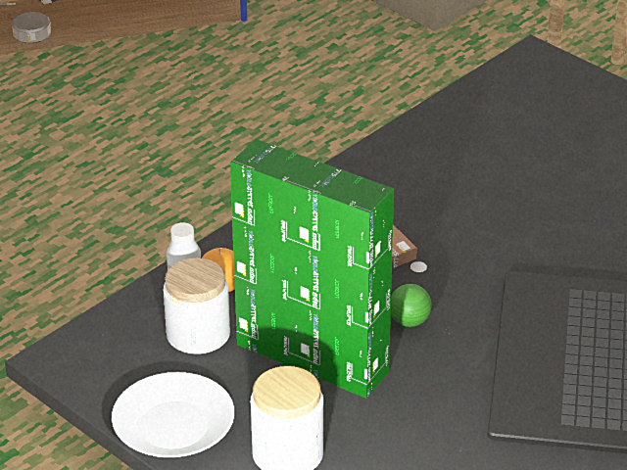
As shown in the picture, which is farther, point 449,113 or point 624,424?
point 449,113

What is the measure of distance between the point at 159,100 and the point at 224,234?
1.45 meters

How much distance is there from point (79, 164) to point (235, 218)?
5.237ft

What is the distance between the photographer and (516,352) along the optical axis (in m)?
2.47

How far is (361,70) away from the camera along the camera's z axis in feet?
13.73

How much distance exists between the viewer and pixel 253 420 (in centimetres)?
228.7

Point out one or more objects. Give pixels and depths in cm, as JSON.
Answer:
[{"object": "plate", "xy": [172, 414], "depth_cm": 239.7}, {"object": "box", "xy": [313, 265], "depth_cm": 234.2}]

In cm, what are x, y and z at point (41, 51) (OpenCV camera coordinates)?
(-60.6, -41.0, 424.9)

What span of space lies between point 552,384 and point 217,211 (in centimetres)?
146.9

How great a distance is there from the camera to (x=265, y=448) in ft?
7.51

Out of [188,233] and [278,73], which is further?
[278,73]

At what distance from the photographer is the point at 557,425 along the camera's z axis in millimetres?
2368

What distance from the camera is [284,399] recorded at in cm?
226.0

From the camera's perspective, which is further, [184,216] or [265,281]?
[184,216]

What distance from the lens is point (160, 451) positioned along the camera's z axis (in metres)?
2.33

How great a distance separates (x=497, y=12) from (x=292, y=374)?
222.9 centimetres

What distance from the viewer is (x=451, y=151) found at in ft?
9.33

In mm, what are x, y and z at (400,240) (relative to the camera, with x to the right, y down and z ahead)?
(120, 7, 2643)
